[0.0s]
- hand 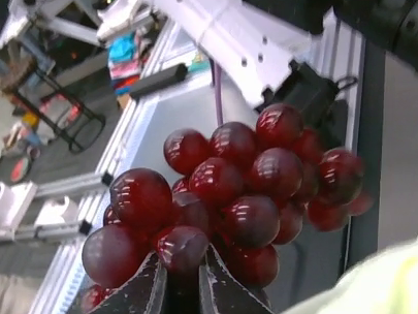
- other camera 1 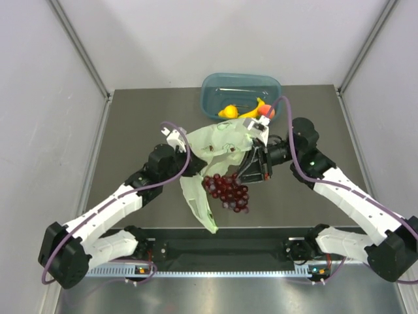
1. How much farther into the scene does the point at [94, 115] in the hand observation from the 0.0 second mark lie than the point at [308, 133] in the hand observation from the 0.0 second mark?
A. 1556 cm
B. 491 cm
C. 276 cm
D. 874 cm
C. 276 cm
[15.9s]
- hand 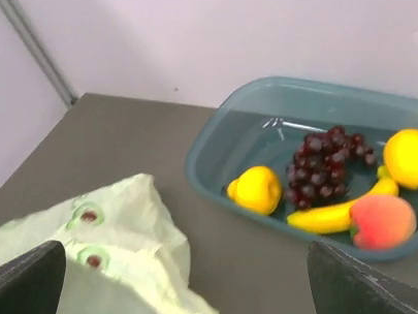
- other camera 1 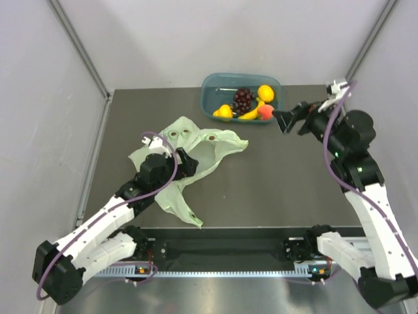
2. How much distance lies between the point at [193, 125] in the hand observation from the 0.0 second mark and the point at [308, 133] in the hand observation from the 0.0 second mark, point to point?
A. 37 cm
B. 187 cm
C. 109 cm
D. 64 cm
D. 64 cm
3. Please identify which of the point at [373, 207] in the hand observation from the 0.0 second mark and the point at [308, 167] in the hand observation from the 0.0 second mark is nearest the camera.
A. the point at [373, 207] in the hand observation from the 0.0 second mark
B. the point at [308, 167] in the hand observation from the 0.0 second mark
B. the point at [308, 167] in the hand observation from the 0.0 second mark
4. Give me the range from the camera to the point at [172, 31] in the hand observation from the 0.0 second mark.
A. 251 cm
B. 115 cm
B. 115 cm
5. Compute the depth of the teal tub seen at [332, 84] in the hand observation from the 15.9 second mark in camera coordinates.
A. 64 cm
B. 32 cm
A. 64 cm
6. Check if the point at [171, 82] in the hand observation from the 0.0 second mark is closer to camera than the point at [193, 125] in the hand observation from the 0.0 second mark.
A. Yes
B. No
B. No
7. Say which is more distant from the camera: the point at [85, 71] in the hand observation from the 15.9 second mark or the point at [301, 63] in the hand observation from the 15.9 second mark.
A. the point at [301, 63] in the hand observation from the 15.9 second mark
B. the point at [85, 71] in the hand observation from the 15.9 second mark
B. the point at [85, 71] in the hand observation from the 15.9 second mark
